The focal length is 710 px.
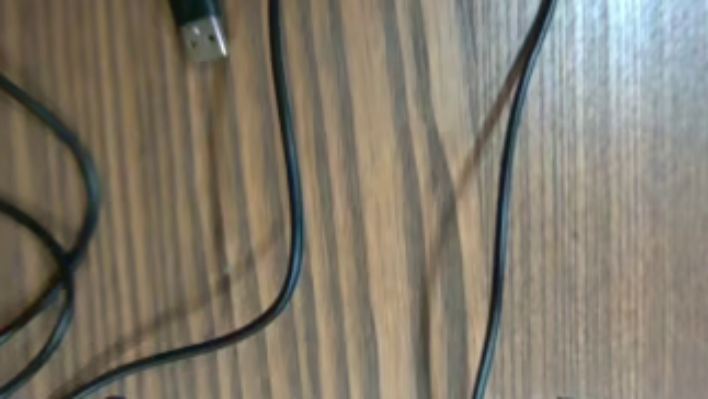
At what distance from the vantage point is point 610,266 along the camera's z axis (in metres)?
0.245

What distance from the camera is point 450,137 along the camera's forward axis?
236 millimetres

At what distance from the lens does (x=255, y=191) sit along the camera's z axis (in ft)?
0.752

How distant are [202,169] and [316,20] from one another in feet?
0.199

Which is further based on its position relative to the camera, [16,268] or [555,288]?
[555,288]

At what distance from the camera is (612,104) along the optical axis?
0.243m

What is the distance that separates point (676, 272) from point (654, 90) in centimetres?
6.4

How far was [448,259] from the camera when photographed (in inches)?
9.37

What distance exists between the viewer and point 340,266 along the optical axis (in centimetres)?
23.4

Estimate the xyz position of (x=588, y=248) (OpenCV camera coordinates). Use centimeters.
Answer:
(8.0, 1.7, 24.4)

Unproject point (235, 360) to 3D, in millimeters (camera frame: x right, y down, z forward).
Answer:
(-38, 52, 231)

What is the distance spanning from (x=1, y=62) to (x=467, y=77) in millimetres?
149

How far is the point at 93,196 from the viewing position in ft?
0.728

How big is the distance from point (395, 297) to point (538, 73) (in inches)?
3.51

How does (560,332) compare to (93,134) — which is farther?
(560,332)

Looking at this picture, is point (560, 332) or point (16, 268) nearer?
point (16, 268)

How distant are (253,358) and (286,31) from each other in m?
0.106

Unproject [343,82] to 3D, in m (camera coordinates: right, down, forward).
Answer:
(-0.003, -0.038, 0.231)

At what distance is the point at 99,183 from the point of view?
22.3 centimetres

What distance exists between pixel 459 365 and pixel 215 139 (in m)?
0.110

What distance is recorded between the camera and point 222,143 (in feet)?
0.746
